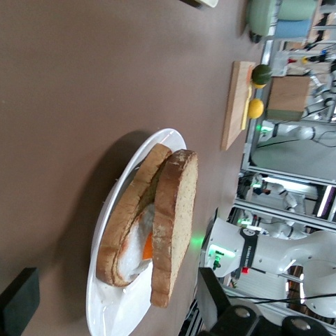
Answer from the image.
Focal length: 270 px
- the egg slice at column 133, row 245 forward distance from tips along the tool axis: 8 cm
